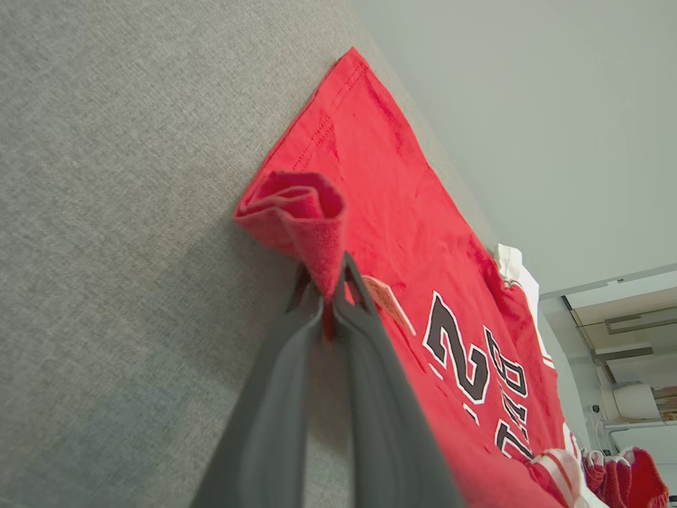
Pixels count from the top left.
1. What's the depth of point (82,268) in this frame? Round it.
0.10 meters
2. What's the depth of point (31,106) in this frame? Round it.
0.10 meters
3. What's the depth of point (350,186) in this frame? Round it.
0.20 meters
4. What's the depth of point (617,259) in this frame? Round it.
0.81 meters
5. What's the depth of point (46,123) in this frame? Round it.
0.10 meters
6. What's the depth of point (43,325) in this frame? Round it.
0.09 meters
